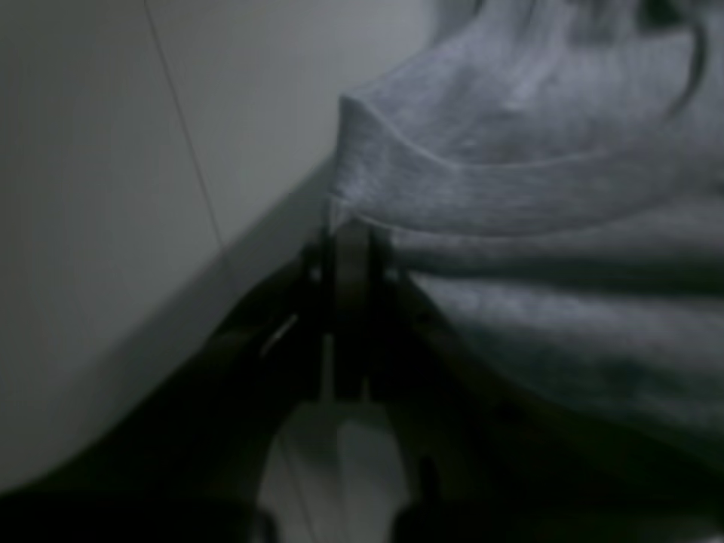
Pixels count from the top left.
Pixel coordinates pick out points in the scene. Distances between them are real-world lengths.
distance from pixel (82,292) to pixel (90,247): 2.1 centimetres
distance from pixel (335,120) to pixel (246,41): 5.8 centimetres
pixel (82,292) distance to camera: 18.4 centimetres
